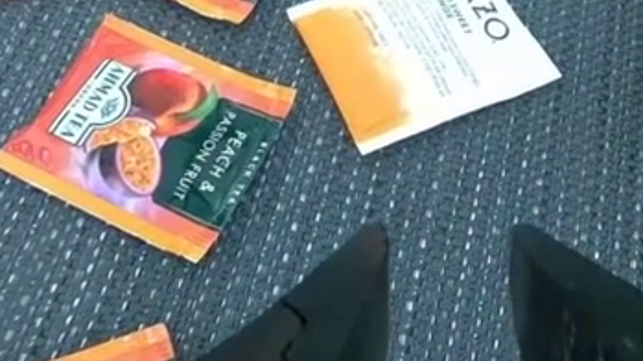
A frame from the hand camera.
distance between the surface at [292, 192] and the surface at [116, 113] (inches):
2.5
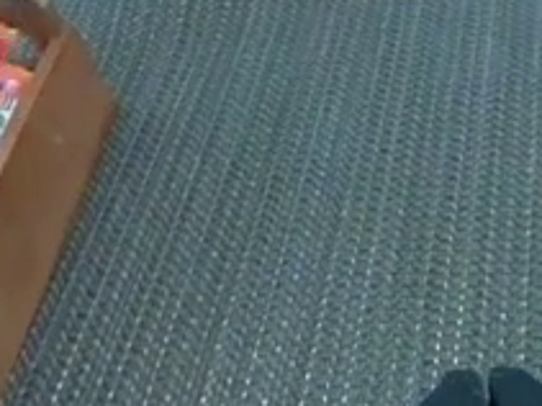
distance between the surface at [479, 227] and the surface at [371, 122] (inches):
3.1
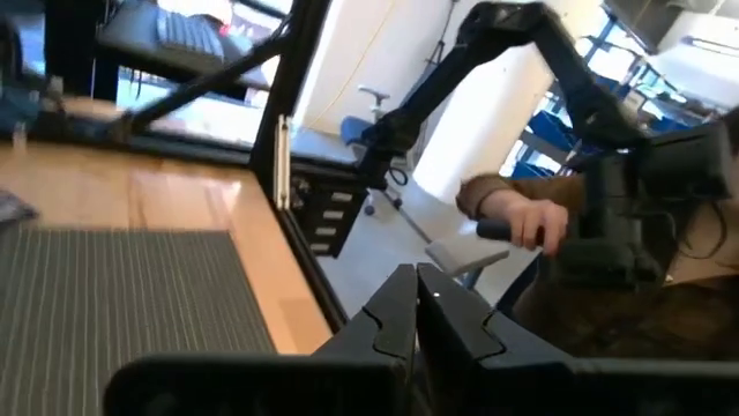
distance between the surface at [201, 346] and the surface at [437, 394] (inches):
13.1
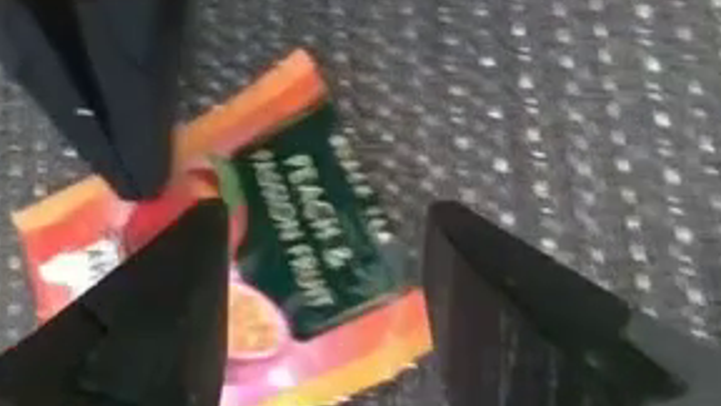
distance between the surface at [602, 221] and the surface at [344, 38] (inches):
2.4
